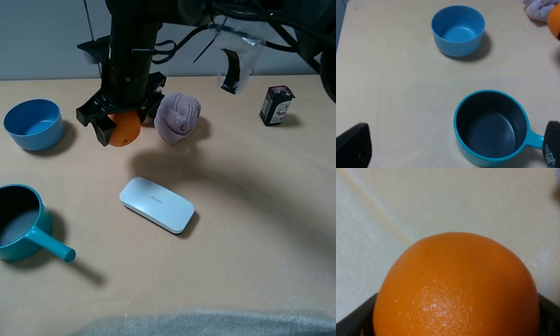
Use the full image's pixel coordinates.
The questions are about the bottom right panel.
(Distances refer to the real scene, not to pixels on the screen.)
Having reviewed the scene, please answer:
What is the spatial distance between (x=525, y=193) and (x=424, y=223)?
0.095 meters

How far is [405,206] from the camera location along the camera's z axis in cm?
20.3

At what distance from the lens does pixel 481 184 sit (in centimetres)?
19.1

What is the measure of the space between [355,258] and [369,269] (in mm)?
18

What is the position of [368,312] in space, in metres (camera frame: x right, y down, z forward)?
(-0.035, 0.026, 0.093)

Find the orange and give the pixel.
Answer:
(457,287)

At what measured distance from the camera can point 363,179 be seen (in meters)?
0.203

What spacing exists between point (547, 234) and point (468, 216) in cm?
7.1

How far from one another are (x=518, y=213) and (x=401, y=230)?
11.1cm

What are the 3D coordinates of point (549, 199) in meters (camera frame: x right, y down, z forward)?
(0.087, -0.045, 0.186)

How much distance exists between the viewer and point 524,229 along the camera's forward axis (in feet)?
0.633

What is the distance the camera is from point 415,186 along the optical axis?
19.8cm

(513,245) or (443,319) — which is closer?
(443,319)

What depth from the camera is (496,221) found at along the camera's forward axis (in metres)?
0.194

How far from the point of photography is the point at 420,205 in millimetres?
201

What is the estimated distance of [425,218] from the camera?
0.202 m

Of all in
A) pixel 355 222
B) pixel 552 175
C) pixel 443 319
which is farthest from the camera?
pixel 355 222

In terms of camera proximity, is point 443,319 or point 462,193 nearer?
point 443,319
